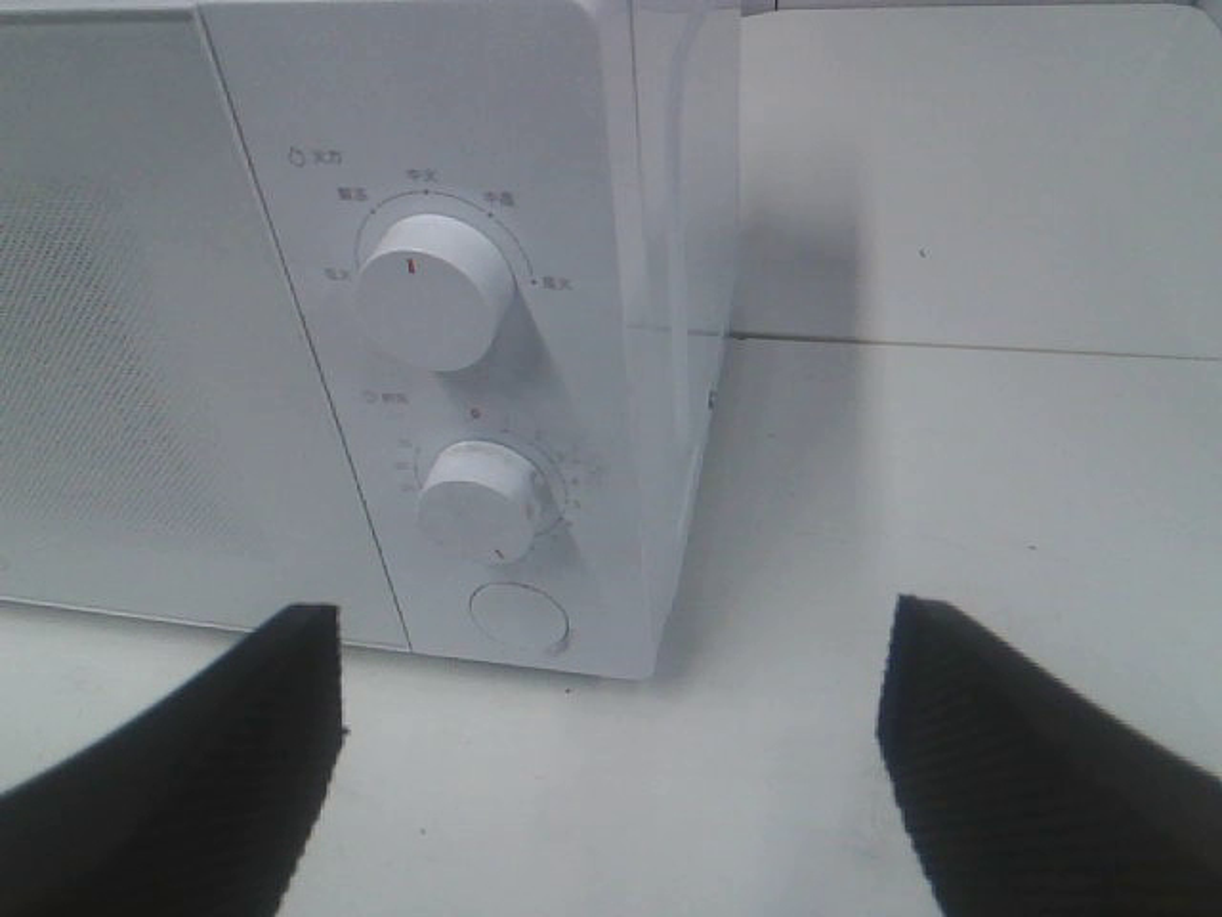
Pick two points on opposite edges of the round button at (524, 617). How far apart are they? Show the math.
Physical size ≈ 3.6 cm
Endpoints: (470, 603), (568, 629)
Size in pixels = sqrt((568 - 470)^2 + (629 - 603)^2) = 101 px
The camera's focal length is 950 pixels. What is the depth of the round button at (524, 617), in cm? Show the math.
Depth = focal length * physical size / size in pixels = 950 * 3.6 / 101 = 33.9 cm
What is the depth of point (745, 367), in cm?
51.9
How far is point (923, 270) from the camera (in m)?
0.580
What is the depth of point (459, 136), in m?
0.224
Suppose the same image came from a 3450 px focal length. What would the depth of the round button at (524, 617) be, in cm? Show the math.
Depth = focal length * physical size / size in pixels = 3450 * 3.6 / 101 = 123.0 cm
